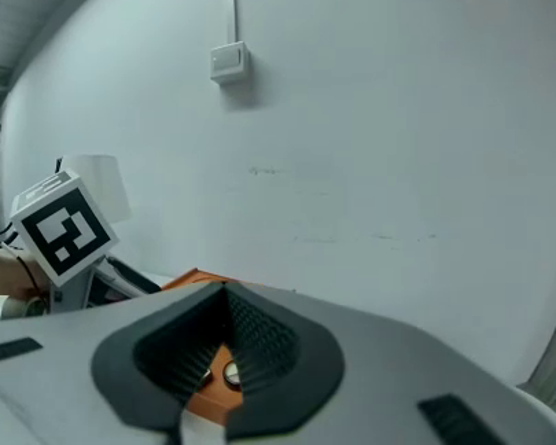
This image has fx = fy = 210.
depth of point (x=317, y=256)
It's roughly 18.4 in from the lens.
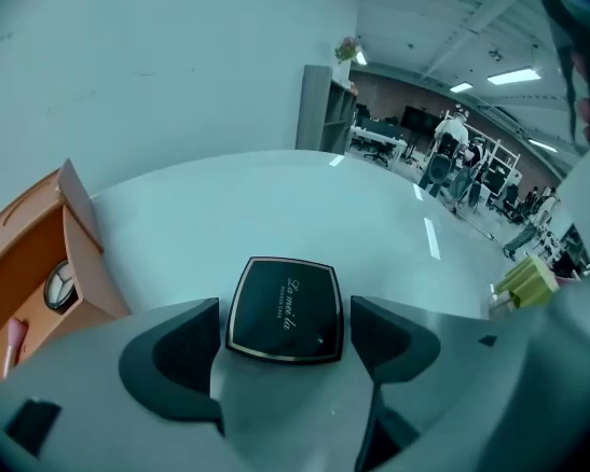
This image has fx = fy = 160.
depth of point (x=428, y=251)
It's roughly 6.4 in from the lens.
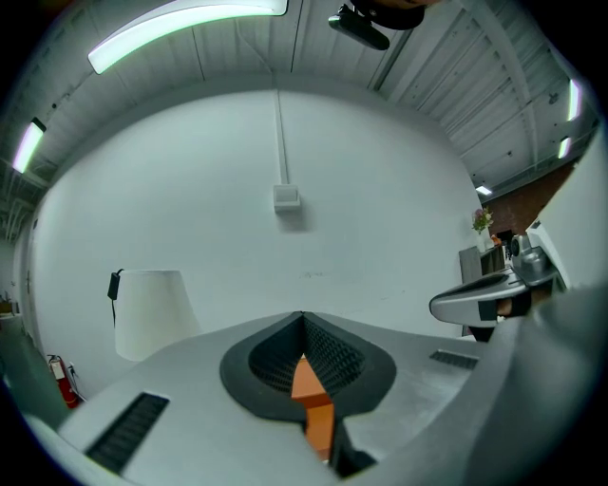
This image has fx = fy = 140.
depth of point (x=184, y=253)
It's roughly 15.6 in from the lens.
